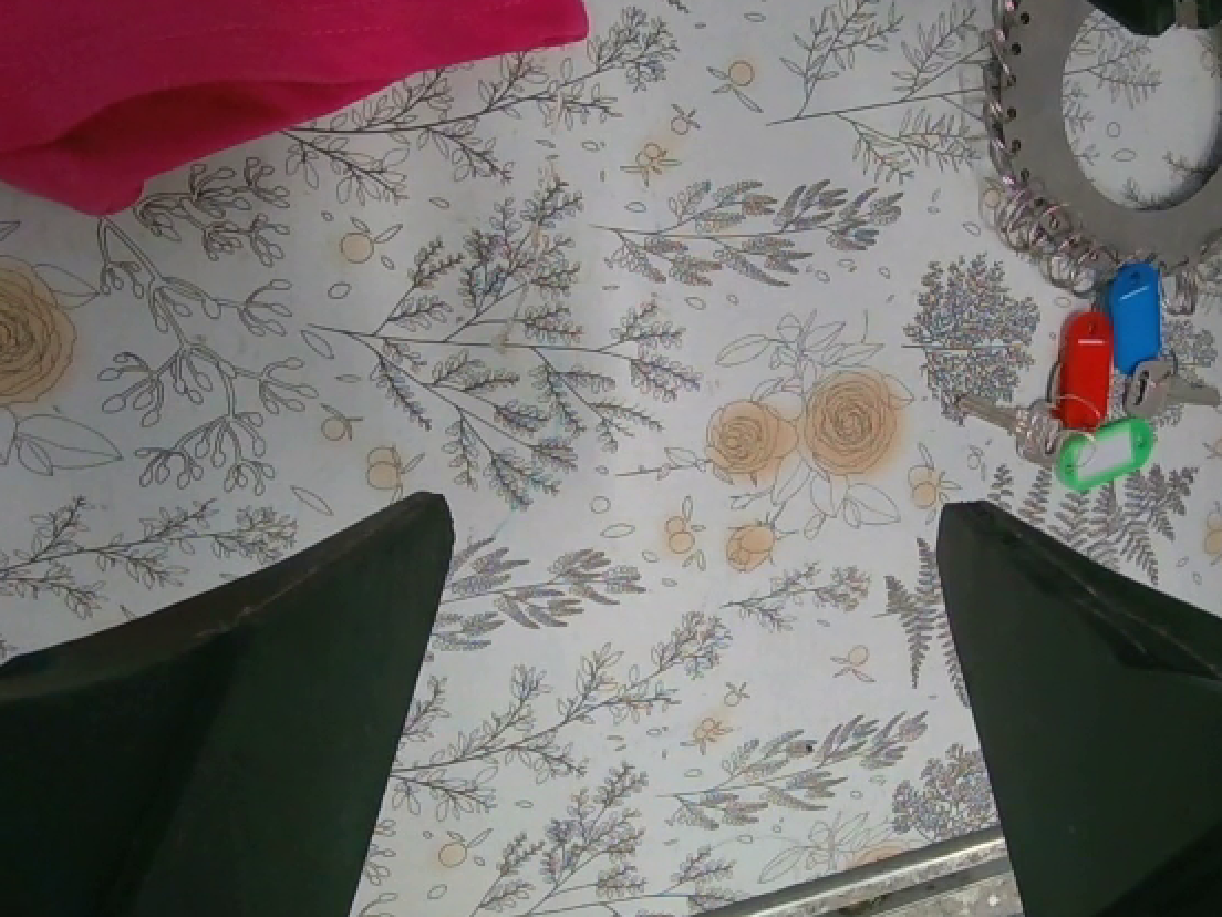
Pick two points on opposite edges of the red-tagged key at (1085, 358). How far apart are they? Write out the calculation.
Physical span ~ 4.8 cm
Edges: (1078, 429), (1090, 310)
Span in the image = sqrt((1090 - 1078)**2 + (429 - 310)**2) = 120 px
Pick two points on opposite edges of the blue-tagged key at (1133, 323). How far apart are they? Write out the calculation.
Physical span ~ 4.4 cm
Edges: (1133, 264), (1133, 373)
Span in the image = 373 - 264 = 109 px
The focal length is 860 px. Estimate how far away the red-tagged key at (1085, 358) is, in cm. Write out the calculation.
Depth = focal length * physical span / span in the image = 860 * 4.8 / 120 = 34.4 cm
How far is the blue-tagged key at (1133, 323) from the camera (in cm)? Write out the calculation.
Depth = focal length * physical span / span in the image = 860 * 4.4 / 109 = 34.7 cm
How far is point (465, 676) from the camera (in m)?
0.28
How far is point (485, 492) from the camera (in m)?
0.28
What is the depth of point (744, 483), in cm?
30.5
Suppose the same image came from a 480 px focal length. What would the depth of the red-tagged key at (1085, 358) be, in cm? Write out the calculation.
Depth = focal length * physical span / span in the image = 480 * 4.8 / 120 = 19.2 cm
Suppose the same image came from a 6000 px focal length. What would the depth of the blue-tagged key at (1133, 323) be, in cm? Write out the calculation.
Depth = focal length * physical span / span in the image = 6000 * 4.4 / 109 = 242.2 cm
